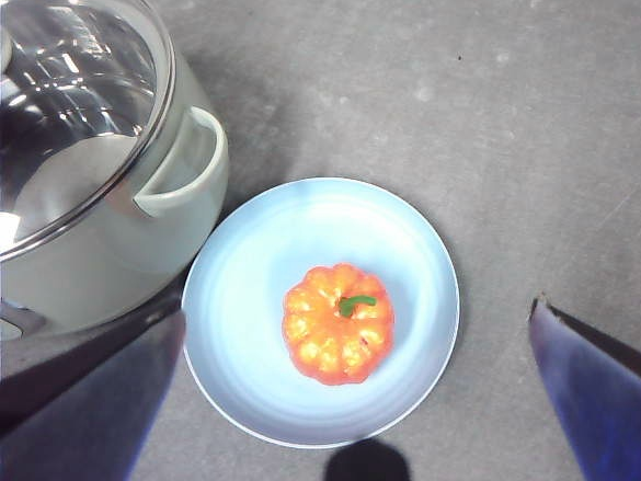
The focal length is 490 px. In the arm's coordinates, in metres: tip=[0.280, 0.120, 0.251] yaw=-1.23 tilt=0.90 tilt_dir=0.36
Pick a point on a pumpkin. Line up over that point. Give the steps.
Pumpkin: at (338, 322)
Going straight down, the gripper lands at: (361, 426)
Offset right in the picture ≈ -0.015 m
Offset up in the picture ≈ 0.055 m
Picture right, in the arm's axes = (cos(yaw), sin(yaw)) = (cos(-1.23), sin(-1.23)) = (0.334, -0.942)
Picture up, in the arm's axes = (-sin(yaw), cos(yaw)) = (0.942, 0.334)
Move = offset right * picture right + offset up * picture up = -0.015 * (0.334, -0.942) + 0.055 * (0.942, 0.334) = (0.047, 0.033) m
Goal = tip + move = (0.280, 0.120) + (0.047, 0.033) = (0.327, 0.153) m
Length of the move = sqrt(0.047^2 + 0.033^2) = 0.057 m
Lined up already (within 0.02 m)? 0.057 >= 0.02, so no
